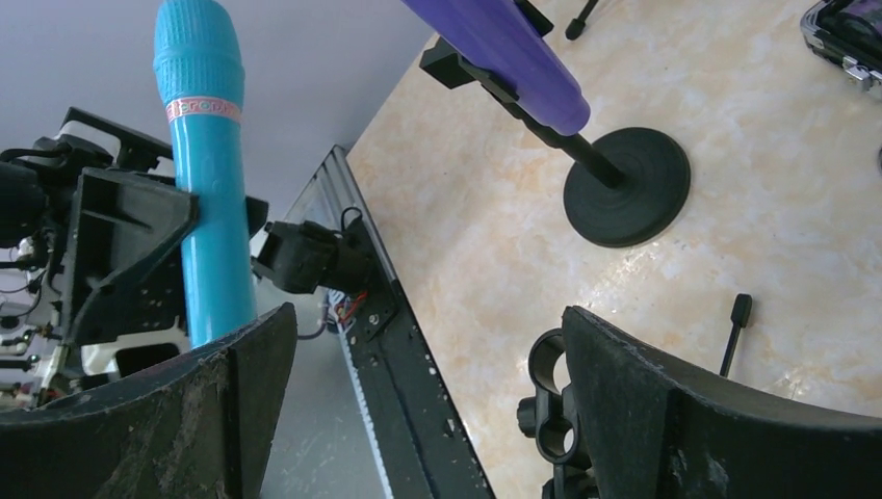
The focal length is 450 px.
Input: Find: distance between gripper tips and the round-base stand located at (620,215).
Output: 286 millimetres
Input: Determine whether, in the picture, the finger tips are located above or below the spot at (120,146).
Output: below
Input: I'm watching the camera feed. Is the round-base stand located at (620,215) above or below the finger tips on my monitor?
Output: above
